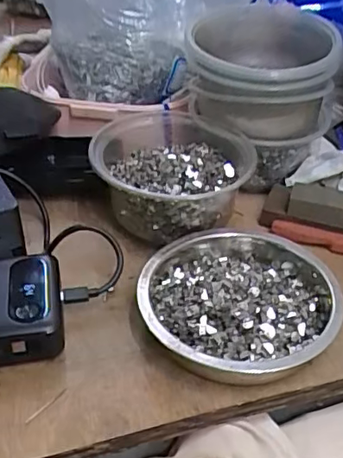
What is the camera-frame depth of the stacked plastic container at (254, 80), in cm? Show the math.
Opposite edges: (186, 53), (342, 53)
Actual size parallel to the image plane ~ 12.3 cm
Size in pixels = 342 - 186 = 156 px
Focal length ~ 560 px
Depth = focal length * actual size / size in pixels = 560 * 12.3 / 156 = 44.2 cm
